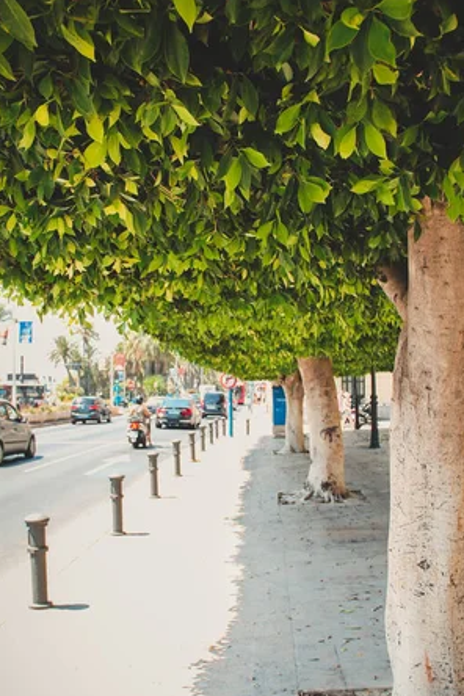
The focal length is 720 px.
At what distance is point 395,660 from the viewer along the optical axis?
397 cm

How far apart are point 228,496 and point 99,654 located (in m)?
8.13

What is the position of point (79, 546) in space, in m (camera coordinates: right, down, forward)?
(-2.04, 2.65, 9.48)

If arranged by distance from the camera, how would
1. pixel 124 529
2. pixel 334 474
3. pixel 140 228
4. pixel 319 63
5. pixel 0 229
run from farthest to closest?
1. pixel 334 474
2. pixel 124 529
3. pixel 0 229
4. pixel 140 228
5. pixel 319 63

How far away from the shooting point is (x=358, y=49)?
2.01 meters

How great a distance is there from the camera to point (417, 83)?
284 cm

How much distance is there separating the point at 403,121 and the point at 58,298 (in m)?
3.89

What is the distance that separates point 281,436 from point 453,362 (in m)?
25.3

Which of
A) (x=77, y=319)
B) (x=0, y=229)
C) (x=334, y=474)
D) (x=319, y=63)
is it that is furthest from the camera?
(x=334, y=474)

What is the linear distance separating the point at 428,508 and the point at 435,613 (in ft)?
1.84

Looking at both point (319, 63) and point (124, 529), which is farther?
point (124, 529)

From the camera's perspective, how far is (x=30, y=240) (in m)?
4.57

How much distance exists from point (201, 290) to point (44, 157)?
114 inches

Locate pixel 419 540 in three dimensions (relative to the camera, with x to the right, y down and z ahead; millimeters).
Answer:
(1031, 1056, 3874)

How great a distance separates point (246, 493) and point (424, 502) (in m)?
10.2

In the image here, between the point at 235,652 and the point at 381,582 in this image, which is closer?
the point at 235,652

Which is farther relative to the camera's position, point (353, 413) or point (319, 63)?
point (353, 413)

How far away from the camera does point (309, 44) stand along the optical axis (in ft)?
7.54

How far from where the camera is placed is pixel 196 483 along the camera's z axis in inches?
605

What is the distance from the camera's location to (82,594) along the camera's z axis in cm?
711

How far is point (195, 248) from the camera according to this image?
461 cm

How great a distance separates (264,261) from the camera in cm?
438

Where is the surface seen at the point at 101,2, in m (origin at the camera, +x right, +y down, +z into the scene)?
(-0.39, -1.03, 2.20)
